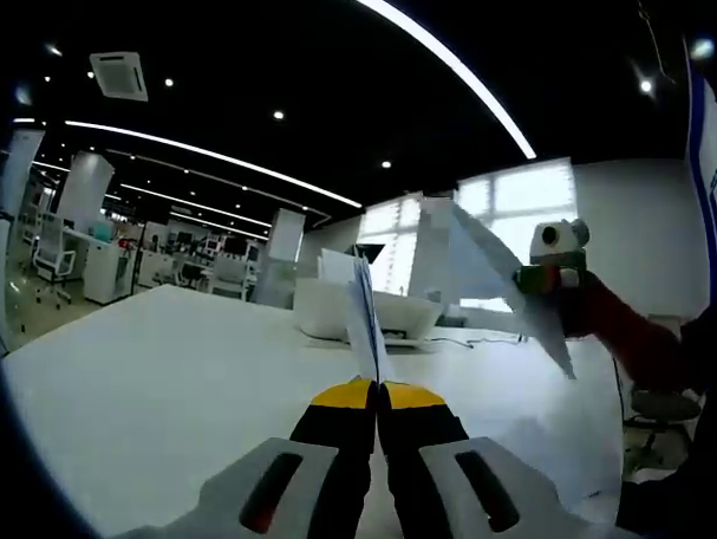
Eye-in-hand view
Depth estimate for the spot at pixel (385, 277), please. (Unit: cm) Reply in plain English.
The camera is separated from the spot at pixel (385, 277) by 422.3 cm.
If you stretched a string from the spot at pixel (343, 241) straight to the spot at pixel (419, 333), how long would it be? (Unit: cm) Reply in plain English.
The vector from the spot at pixel (343, 241) to the spot at pixel (419, 333) has a length of 511.6 cm.
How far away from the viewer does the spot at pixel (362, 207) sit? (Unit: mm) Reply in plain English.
Measured from the camera, the spot at pixel (362, 207) is 5148 mm away.
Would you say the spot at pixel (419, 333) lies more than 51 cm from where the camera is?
Yep.
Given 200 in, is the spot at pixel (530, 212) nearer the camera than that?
Yep.
